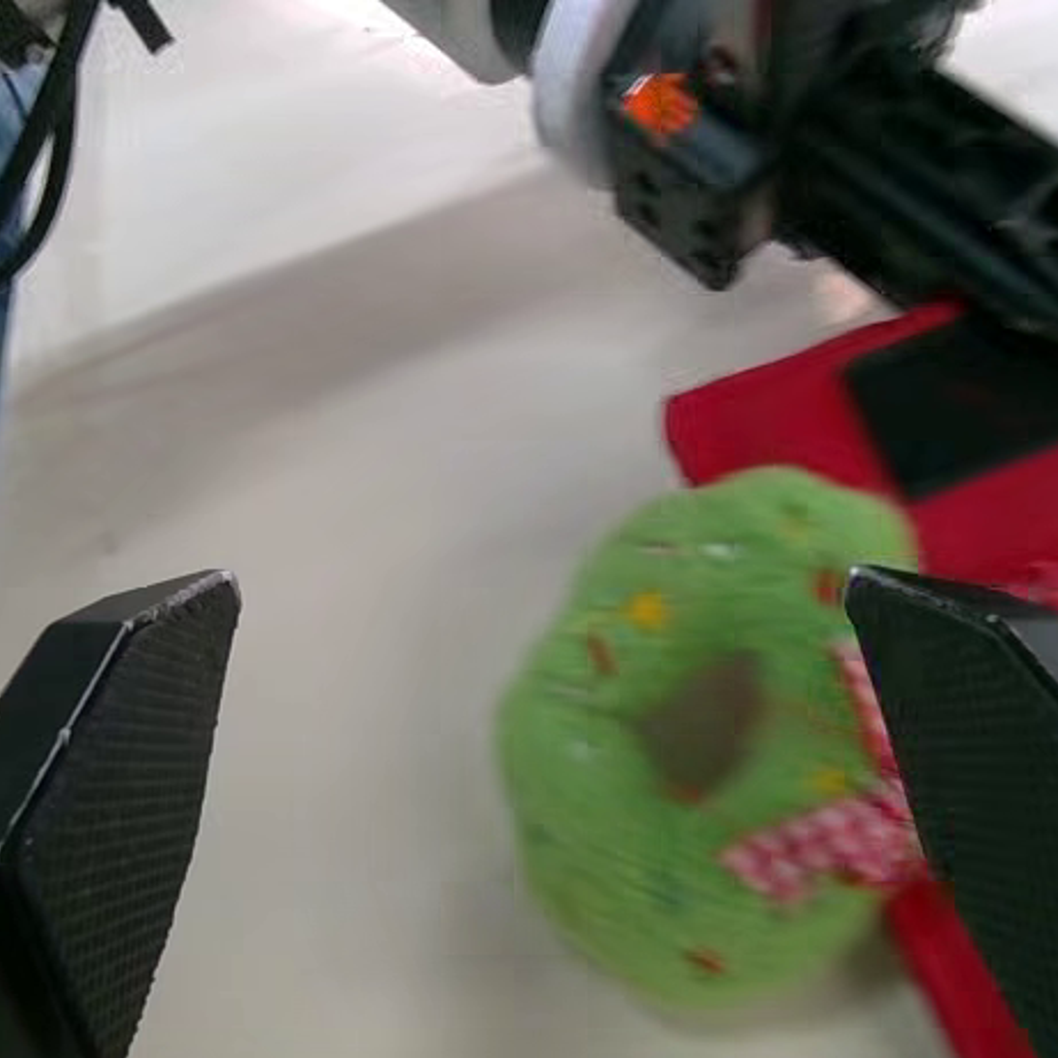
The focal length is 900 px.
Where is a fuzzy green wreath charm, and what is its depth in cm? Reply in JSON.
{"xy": [712, 825], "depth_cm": 13.8}
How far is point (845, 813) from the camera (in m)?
0.132
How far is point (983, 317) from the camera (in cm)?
14.6
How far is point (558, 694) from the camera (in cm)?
15.4
